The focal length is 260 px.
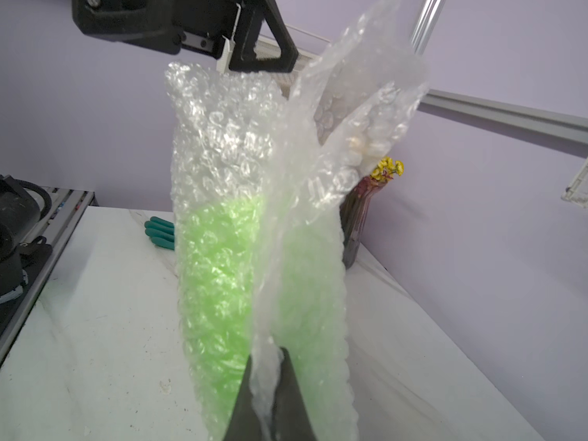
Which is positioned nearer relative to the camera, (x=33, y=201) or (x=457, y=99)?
(x=33, y=201)

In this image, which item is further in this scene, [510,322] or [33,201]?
[510,322]

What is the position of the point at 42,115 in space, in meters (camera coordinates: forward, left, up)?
(0.495, 0.533, 0.207)

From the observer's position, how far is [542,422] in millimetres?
459

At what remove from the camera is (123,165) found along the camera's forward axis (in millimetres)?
589

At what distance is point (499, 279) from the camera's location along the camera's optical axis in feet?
1.72

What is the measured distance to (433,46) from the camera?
0.68m

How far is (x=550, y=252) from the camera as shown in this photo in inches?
18.37

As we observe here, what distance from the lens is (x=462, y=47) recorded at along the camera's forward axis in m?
0.62

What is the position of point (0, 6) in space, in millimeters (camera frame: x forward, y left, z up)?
(407, 526, 357)

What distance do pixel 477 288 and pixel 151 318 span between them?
0.59 metres

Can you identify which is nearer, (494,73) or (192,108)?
(192,108)

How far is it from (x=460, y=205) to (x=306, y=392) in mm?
608

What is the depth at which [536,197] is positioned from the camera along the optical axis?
1.593 ft

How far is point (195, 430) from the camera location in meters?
0.28

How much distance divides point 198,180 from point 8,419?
0.33 meters

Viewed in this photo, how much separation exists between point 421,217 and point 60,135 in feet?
2.79
